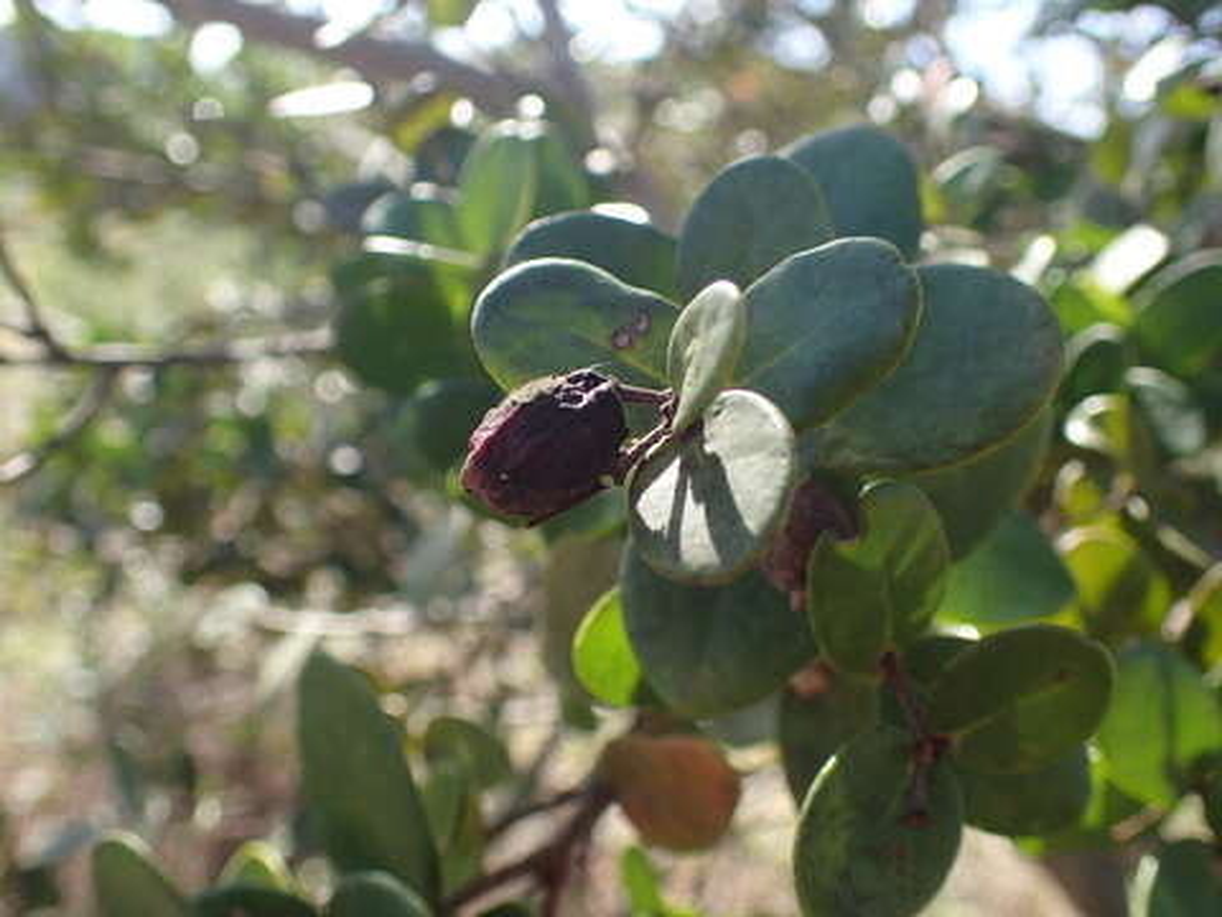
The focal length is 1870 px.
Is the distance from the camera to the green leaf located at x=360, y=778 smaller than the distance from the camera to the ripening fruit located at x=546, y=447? no
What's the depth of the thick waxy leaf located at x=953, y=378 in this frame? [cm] 22.2
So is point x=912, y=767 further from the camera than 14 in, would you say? no
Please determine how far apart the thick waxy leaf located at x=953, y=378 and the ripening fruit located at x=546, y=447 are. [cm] 5.2
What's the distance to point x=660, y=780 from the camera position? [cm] 33.0
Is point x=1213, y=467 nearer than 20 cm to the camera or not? no
